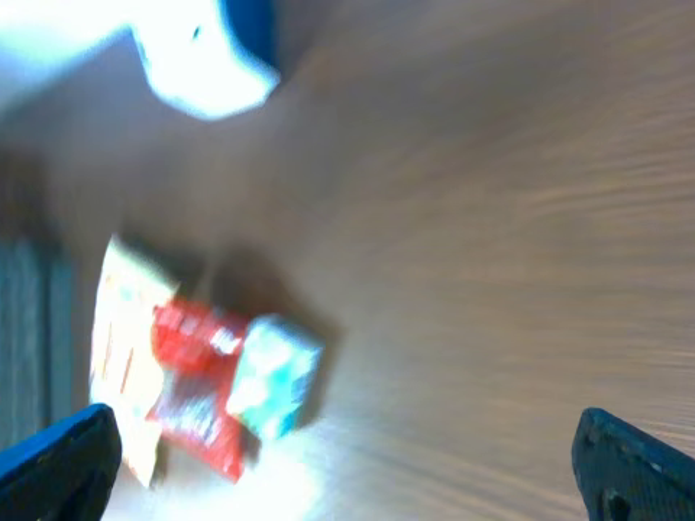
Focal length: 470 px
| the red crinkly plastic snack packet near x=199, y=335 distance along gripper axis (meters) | 0.246 |
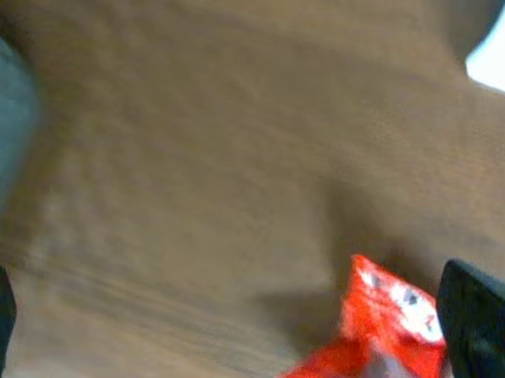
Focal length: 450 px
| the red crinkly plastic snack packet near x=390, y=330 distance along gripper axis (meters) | 0.153 |
